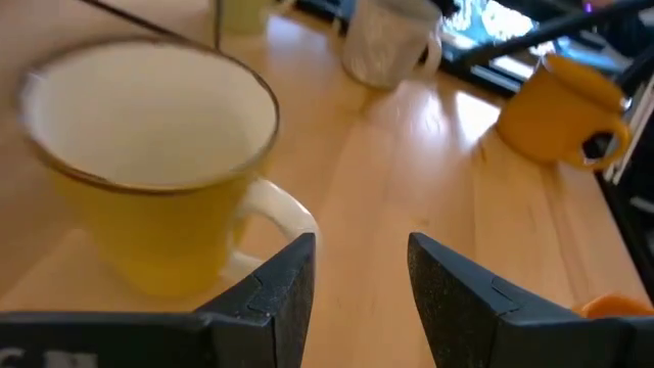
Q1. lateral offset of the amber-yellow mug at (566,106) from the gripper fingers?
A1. 25.5 cm to the right.

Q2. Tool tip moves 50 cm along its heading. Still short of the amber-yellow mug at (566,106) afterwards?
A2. No.

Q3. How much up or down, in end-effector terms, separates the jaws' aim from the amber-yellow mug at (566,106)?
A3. 1.5 cm up.

